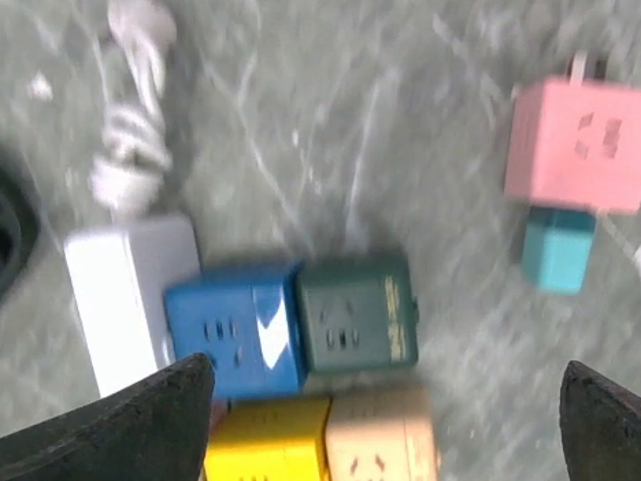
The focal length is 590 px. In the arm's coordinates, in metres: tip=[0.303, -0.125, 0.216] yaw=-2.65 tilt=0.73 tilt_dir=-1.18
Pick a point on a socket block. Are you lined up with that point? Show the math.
Socket block: pixel (265, 463)
Where the gripper would land if lowered vertically: (372, 286)
Gap right in the image ≈ -0.055 m
Gap up in the image ≈ -0.091 m
Image right, in the arm's axes = (cos(yaw), sin(yaw)) = (cos(-2.65), sin(-2.65)) = (-0.882, -0.472)
Image up, in the arm's axes = (-sin(yaw), cos(yaw)) = (0.472, -0.882)
Move = gap right * image right + gap up * image up = -0.055 * (-0.882, -0.472) + (-0.091) * (0.472, -0.882) = (0.006, 0.106) m
New position = tip + move = (0.303, -0.125) + (0.006, 0.106) = (0.309, -0.019) m
Length of the move = sqrt(0.006^2 + 0.106^2) = 0.106 m
Lined up (within 0.02 m)? 0.106 >= 0.02, so no
